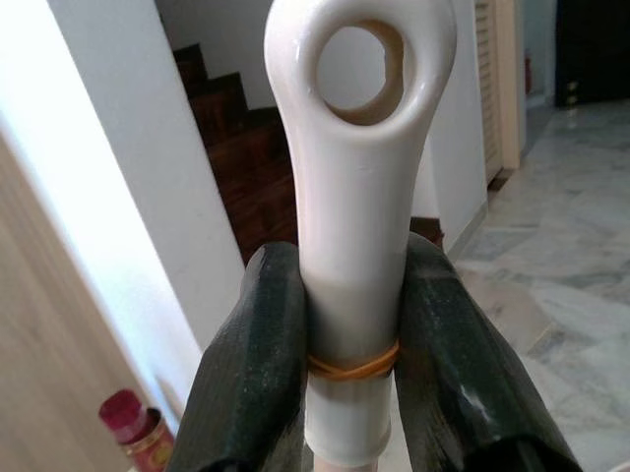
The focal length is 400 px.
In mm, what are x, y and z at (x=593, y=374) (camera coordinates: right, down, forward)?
(696, 354, 1007)

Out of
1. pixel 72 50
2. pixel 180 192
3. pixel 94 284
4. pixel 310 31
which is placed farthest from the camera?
pixel 94 284

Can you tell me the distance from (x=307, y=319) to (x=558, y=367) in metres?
1.214

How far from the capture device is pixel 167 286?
66.7 centimetres

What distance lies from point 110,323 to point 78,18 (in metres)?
0.685

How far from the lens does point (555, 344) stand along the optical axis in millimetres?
1123

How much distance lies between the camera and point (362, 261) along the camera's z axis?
2.68 inches

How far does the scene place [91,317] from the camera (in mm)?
964

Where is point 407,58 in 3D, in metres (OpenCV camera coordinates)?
(0.013, -0.026, 0.059)

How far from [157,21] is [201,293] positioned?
1.433ft

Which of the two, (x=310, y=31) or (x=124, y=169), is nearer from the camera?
(x=310, y=31)

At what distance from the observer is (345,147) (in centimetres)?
6.0

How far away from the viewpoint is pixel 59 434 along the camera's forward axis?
3.091 feet

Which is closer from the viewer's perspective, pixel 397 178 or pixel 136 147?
pixel 397 178

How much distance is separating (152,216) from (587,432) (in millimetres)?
1008

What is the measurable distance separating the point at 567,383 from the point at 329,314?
1176 mm

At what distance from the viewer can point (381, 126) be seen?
60 mm

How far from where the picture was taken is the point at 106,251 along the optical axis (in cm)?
75.7

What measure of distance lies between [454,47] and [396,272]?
0.126 feet

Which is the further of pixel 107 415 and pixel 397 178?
pixel 107 415

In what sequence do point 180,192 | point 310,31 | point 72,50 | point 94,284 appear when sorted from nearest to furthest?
point 310,31 → point 72,50 → point 180,192 → point 94,284

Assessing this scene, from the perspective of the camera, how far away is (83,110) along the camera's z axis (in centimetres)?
55.5

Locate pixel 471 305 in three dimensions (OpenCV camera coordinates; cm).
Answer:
(2.6, 1.2, 6.8)
